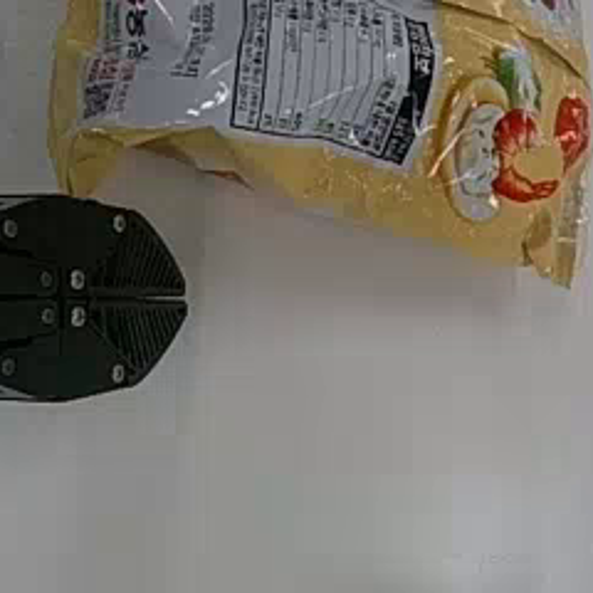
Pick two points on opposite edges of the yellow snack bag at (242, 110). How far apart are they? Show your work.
Actual size ~ 20.9 cm
Opposite edges: (52, 91), (590, 145)
Apparent size = sqrt((590 - 52)**2 + (145 - 91)**2) = 541 px
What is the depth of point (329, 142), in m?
0.180
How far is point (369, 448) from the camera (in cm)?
23.0
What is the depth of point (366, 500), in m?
0.226
